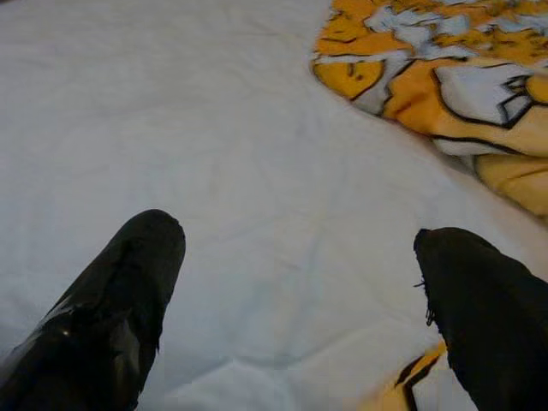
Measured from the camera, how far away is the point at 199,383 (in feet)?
0.75

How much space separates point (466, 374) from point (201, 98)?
1.443 feet

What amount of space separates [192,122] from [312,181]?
6.82 inches

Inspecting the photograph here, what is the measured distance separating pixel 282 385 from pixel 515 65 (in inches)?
15.83

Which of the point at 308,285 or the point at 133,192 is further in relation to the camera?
the point at 133,192

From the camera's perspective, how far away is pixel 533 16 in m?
0.70

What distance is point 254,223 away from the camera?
0.966 feet

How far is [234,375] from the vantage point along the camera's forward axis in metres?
0.23

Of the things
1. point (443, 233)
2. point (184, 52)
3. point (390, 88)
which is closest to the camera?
point (443, 233)

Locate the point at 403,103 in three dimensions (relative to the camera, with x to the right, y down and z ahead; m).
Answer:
(0.146, -0.112, 0.388)

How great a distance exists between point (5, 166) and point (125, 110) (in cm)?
14.4

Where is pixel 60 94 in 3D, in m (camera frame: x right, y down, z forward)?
(-0.290, -0.148, 0.468)

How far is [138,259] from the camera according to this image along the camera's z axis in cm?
7.3

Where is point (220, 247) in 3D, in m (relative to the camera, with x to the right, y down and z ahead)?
(-0.043, 0.036, 0.278)

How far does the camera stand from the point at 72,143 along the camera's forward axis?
15.03 inches

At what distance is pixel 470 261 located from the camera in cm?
7.9

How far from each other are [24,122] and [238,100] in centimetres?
25.8

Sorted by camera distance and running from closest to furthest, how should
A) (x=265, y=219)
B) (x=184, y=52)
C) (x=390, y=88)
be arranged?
(x=265, y=219) < (x=390, y=88) < (x=184, y=52)

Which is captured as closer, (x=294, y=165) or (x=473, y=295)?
(x=473, y=295)

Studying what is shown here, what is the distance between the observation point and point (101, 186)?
1.083 ft

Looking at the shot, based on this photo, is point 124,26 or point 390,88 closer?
point 390,88

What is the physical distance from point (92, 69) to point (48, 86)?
73 mm

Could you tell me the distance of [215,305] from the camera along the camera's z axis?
0.816ft
